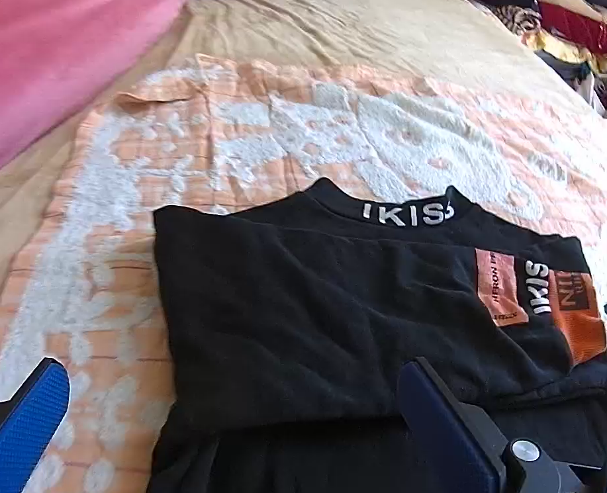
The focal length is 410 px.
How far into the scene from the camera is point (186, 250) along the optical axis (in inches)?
10.27

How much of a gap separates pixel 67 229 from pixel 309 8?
792 mm

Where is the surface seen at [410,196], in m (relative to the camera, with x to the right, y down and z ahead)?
(0.107, -0.049, 0.393)

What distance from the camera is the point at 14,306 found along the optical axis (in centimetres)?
24.6

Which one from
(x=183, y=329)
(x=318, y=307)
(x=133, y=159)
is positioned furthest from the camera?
(x=133, y=159)

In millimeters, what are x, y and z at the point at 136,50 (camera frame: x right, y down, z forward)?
(-248, -309, 542)

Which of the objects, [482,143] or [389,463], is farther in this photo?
[482,143]

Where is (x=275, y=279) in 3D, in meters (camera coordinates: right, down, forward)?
(-0.018, 0.021, 0.261)

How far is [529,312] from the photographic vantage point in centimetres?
28.7

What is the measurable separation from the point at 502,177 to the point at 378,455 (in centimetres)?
36.8

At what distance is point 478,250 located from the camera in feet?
1.049

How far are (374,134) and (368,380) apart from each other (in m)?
0.316

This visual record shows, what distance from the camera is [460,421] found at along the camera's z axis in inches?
3.24

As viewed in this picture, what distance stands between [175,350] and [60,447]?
9.7 centimetres

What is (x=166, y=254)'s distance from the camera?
10.10 inches

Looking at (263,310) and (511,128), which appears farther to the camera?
(511,128)

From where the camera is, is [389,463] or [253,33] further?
[253,33]

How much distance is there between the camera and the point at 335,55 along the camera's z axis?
63.9cm

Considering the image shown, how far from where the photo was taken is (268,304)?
0.813 feet

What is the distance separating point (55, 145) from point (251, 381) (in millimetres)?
369

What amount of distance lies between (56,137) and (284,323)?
0.368 m

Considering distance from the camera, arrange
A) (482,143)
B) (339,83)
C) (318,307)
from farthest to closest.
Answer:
1. (339,83)
2. (482,143)
3. (318,307)

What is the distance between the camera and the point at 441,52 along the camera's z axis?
2.483 ft
